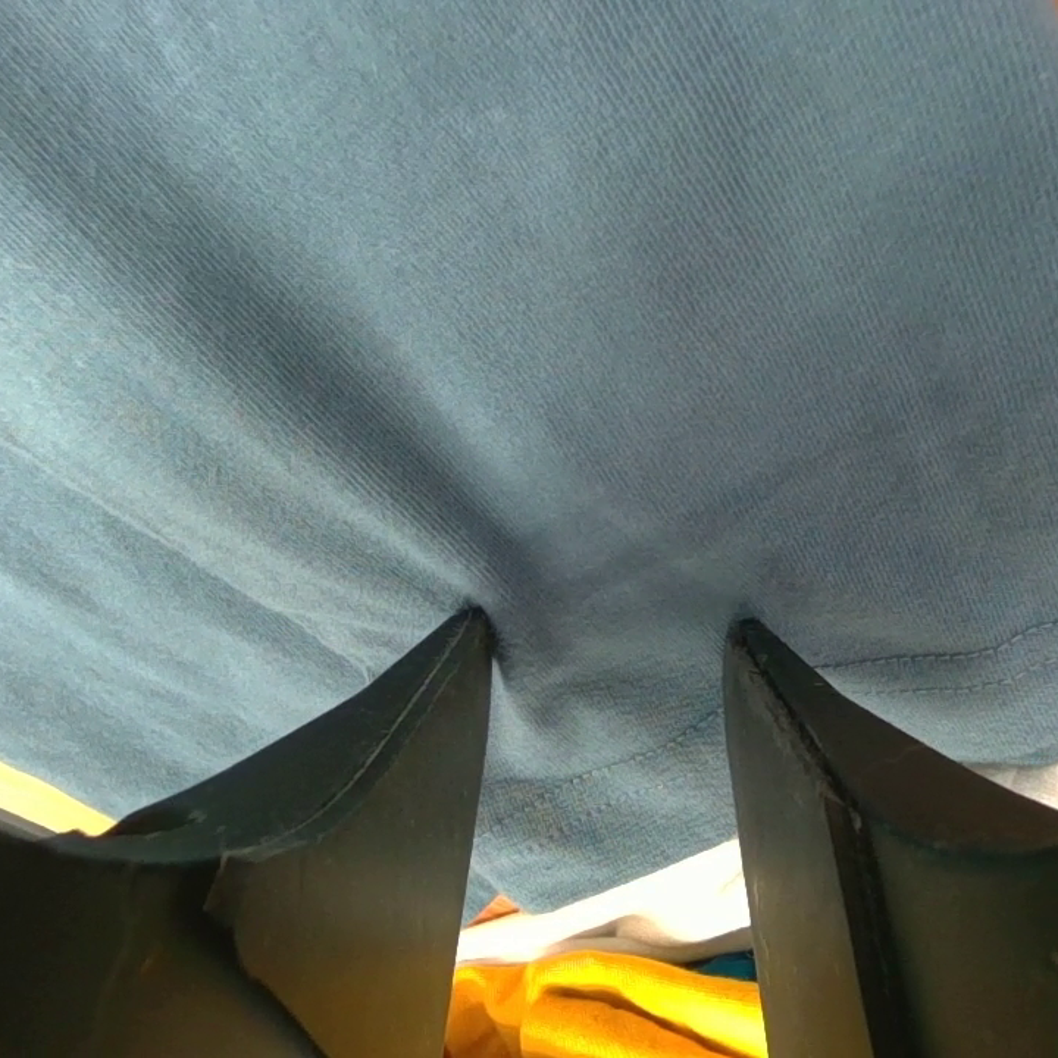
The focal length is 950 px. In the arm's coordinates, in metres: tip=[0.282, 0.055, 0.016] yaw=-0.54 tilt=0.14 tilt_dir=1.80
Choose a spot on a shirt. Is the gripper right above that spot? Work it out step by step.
Shirt: pixel (453, 287)
Going straight down, the gripper lands at: (603, 632)
Offset right in the image ≈ -0.017 m
Offset up in the image ≈ 0.061 m
Image right, in the arm's axes = (cos(yaw), sin(yaw)) = (cos(-0.54), sin(-0.54)) = (0.858, -0.514)
Image up, in the arm's axes = (-sin(yaw), cos(yaw)) = (0.514, 0.858)
Move = offset right × image right + offset up × image up = -0.017 × (0.858, -0.514) + 0.061 × (0.514, 0.858) = (0.017, 0.061) m
Goal = tip + move = (0.282, 0.055) + (0.017, 0.061) = (0.299, 0.116) m
Length of the move = √(0.017² + 0.061²) = 0.063 m
Lined up (within 0.02 m)? 0.063 ≥ 0.02, so no
